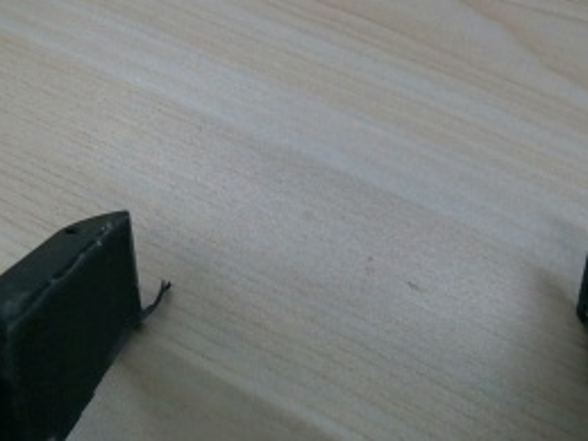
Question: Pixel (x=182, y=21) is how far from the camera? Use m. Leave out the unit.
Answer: 0.140

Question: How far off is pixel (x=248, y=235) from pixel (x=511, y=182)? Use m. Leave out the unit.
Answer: 0.063

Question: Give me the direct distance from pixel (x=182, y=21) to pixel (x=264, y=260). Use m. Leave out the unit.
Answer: 0.077

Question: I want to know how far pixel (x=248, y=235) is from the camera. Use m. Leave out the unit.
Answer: 0.111

